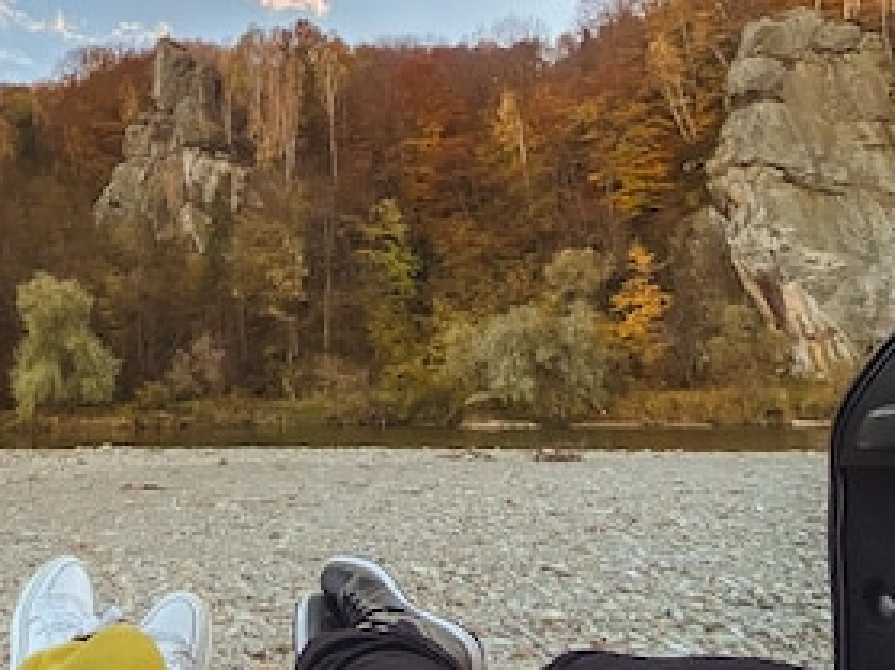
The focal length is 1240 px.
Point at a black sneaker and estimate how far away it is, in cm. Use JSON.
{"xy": [396, 613], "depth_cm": 119.6}
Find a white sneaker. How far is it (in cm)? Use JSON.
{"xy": [52, 610], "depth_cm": 132.1}
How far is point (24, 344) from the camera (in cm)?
173.7
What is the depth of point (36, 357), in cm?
173.6
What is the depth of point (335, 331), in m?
1.877
